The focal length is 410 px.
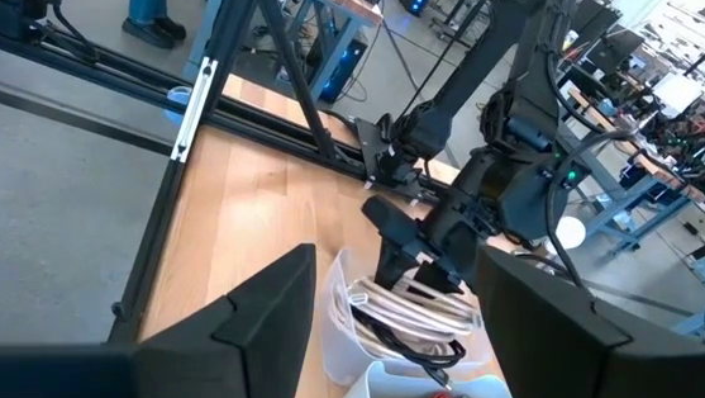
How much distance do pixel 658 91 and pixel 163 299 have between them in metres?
3.894

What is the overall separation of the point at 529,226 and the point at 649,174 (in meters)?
3.433

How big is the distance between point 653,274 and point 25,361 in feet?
15.617

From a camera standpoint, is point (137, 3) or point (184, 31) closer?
point (137, 3)

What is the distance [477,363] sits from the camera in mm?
489

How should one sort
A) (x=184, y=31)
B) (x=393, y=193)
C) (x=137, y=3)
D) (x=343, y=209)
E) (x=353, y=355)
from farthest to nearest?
(x=184, y=31) > (x=137, y=3) > (x=393, y=193) > (x=343, y=209) > (x=353, y=355)

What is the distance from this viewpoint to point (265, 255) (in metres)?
0.524

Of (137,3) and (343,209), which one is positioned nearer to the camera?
(343,209)

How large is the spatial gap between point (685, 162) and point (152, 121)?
3737 millimetres

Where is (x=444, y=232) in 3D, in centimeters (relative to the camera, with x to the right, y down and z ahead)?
(9.9, 3.6, 44.0)

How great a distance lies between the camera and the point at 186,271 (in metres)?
0.454

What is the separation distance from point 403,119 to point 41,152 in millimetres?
1367

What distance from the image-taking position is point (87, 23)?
205.7cm

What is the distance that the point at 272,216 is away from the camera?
1.907ft

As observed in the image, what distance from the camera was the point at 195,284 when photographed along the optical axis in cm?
44.9

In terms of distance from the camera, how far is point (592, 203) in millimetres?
3687

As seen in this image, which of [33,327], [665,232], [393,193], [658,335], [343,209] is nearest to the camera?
[658,335]

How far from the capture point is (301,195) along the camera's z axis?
64.5cm

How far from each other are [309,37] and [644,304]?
3.261 meters

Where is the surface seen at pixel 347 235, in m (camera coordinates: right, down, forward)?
(-0.008, 0.055, 0.634)

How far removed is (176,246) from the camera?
18.52 inches

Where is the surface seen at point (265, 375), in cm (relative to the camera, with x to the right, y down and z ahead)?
(-1.4, 2.9, 6.7)
